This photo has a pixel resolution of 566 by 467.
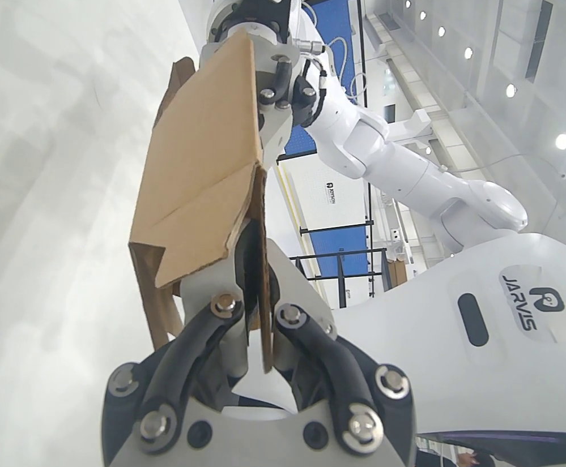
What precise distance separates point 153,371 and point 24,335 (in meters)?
0.211

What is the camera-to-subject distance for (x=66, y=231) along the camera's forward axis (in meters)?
0.238

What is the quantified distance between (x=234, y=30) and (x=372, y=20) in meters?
8.005

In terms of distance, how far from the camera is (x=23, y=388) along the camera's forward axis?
0.180 metres

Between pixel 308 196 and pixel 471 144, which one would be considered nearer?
pixel 308 196

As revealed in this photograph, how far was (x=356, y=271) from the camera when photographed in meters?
3.512

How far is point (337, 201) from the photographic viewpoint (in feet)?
12.350

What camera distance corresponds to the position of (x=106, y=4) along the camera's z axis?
1.020 ft

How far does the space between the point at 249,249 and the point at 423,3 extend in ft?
25.053

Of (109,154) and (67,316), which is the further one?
(109,154)

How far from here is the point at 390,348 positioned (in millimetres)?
397

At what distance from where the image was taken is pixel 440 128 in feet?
18.000

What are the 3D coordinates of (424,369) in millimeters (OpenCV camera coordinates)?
(185, 178, 355)

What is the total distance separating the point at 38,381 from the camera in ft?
0.630

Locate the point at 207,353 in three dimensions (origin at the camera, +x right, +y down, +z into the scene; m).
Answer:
(-0.022, 0.035, 0.075)

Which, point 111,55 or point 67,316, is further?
point 111,55

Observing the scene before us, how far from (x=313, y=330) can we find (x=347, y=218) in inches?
153.40

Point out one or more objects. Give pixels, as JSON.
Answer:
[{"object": "carton", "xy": [196, 168]}]
